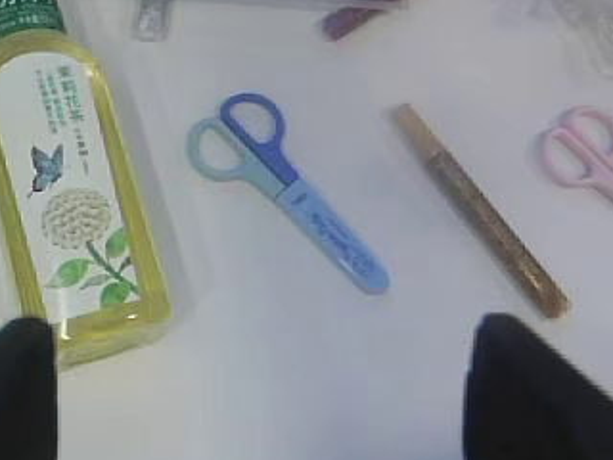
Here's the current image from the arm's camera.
Which is nearer in depth, the bottle at (64,183) or pixel (209,142)?
Should be the bottle at (64,183).
How far would I have to move to get from the bottle at (64,183) to pixel (278,27) in a straight line (cm)?
Around 16.8 centimeters.
Camera-to-pixel (313,81) range (cm)?
Roughly 49.2 centimeters from the viewpoint.
Roughly how much farther back than pixel (92,296) is pixel (278,27) (cm)?
12.3 centimeters farther.
Could you estimate how far pixel (238,378) is from the camera (cm)?
That's 44.0 centimeters.
Please tell me the depth of pixel (150,8) as seen from the camera. (Unit: cm)
Depth: 48.2 centimeters.
is the camera less than 20 centimeters away from pixel (414,407)
Yes or no?
No
